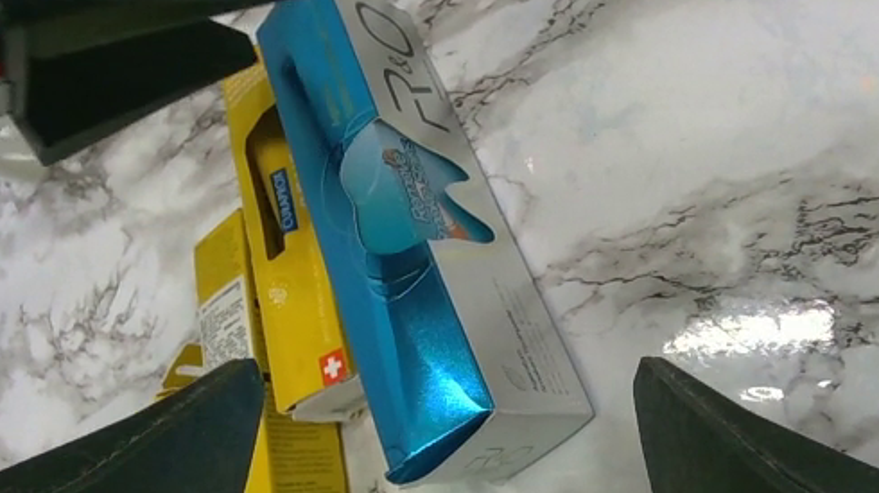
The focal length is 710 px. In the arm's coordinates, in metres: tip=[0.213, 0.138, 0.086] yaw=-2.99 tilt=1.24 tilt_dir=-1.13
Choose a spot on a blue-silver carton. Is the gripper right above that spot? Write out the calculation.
Blue-silver carton: pixel (474, 389)
Spot straight below the gripper: (613, 403)
Error right in the image ~ -0.016 m
Error up in the image ~ 0.001 m
Image right, in the arm's axes = (cos(yaw), sin(yaw)) = (cos(-2.99), sin(-2.99)) = (-0.989, -0.151)
Image up, in the arm's axes = (-sin(yaw), cos(yaw)) = (0.151, -0.989)
Move = error right * image right + error up * image up = -0.016 * (-0.989, -0.151) + 0.001 * (0.151, -0.989) = (0.016, 0.001) m
New position = tip + move = (0.213, 0.138) + (0.016, 0.001) = (0.229, 0.139) m
Distance to move = sqrt(0.016**2 + 0.001**2) = 0.016 m
Lined up (within 0.02 m)? 0.016 < 0.02, so yes
